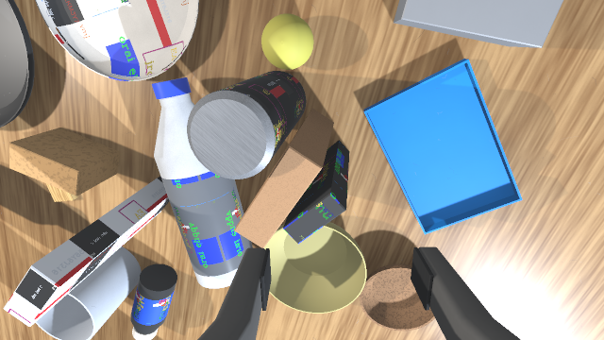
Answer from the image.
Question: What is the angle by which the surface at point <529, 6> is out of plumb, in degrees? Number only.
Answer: 90

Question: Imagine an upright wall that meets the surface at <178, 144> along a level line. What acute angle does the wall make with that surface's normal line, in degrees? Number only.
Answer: 29

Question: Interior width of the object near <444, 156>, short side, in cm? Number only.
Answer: 8.8

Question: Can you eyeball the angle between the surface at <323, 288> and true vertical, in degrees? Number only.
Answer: 37

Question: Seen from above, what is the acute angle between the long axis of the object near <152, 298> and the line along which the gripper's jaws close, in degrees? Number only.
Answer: 67

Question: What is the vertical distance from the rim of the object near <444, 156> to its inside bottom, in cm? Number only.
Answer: 1.0

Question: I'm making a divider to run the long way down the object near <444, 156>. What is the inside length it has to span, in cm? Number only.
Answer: 13.5

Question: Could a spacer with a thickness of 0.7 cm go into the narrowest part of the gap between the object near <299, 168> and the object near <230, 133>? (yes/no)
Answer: no

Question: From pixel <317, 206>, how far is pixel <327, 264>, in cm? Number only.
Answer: 17.8

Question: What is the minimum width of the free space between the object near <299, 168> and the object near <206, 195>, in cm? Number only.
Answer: 3.3

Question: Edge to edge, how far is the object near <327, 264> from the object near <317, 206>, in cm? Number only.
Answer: 3.1

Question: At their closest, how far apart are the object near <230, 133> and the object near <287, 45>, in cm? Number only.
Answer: 0.4

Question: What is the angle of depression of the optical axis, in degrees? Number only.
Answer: 67

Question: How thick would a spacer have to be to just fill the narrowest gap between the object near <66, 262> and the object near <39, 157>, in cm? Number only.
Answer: 4.2

